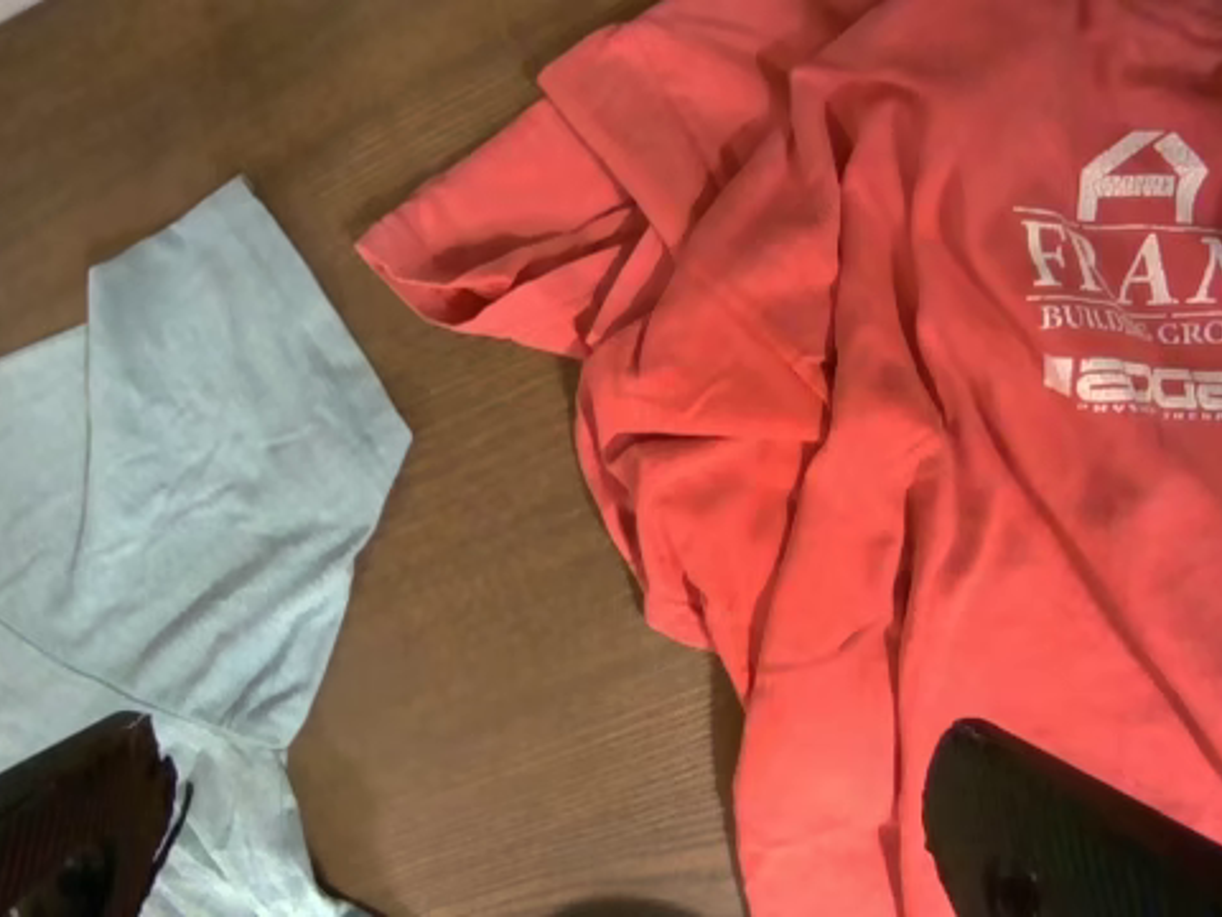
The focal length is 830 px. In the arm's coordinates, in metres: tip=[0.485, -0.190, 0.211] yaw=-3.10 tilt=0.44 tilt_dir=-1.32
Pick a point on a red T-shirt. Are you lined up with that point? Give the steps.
Red T-shirt: at (927, 243)
Going straight down, the gripper lands at: (603, 549)
Gap right in the image: about 0.106 m
Gap up in the image: about 0.104 m
Image right, in the arm's axes = (cos(yaw), sin(yaw)) = (cos(-3.10), sin(-3.10)) = (-0.999, -0.042)
Image up, in the arm's axes = (-sin(yaw), cos(yaw)) = (0.042, -0.999)
Move = gap right * image right + gap up * image up = 0.106 * (-0.999, -0.042) + 0.104 * (0.042, -0.999) = (-0.102, -0.108) m
New position = tip + move = (0.485, -0.190) + (-0.102, -0.108) = (0.383, -0.298) m
Distance to move = sqrt((-0.102)^2 + (-0.108)^2) = 0.149 m
Lined up (within 0.02 m)? 0.149 >= 0.02, so no
